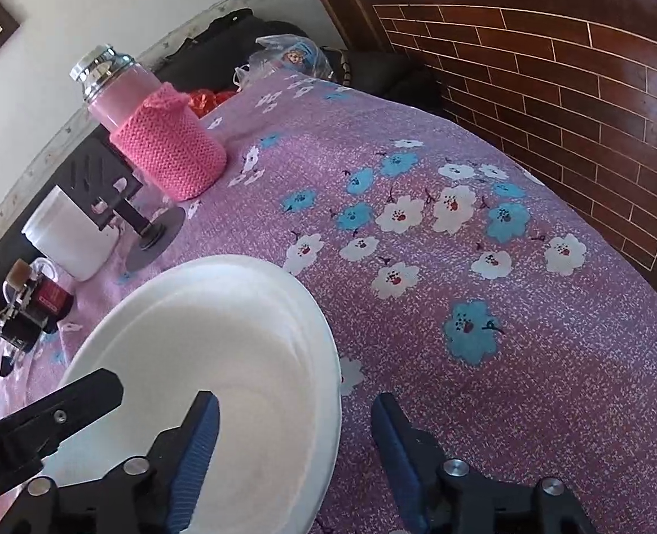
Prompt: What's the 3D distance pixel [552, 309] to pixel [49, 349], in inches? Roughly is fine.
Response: Around 18 inches.

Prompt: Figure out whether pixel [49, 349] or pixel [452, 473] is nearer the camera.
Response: pixel [452, 473]

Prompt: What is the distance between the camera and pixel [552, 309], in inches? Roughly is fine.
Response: Somewhere near 4 inches.

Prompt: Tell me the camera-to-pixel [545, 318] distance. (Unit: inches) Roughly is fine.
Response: Looks like 4 inches.

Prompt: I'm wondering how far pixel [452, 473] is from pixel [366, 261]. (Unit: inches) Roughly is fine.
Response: I'd say 4 inches.

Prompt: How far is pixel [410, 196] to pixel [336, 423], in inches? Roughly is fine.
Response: Straight line: 5 inches.

